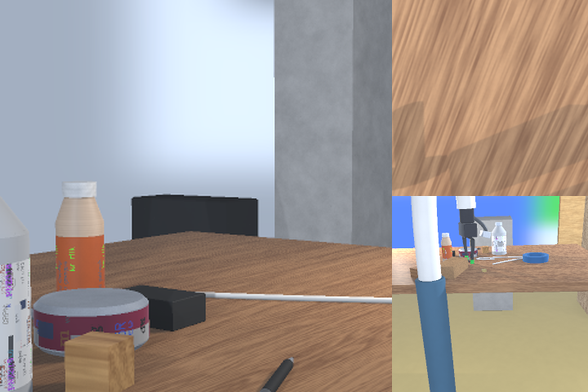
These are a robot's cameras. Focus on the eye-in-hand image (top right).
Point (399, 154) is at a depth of 4.5 inches.
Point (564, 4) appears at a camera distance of 3.8 inches.
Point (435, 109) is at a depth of 4.3 inches.
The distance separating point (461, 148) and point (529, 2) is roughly 1.7 inches.
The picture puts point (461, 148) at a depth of 4.4 inches.
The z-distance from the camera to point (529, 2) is 3.9 inches.
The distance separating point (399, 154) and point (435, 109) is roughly 0.7 inches.
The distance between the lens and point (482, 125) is 4.3 inches.
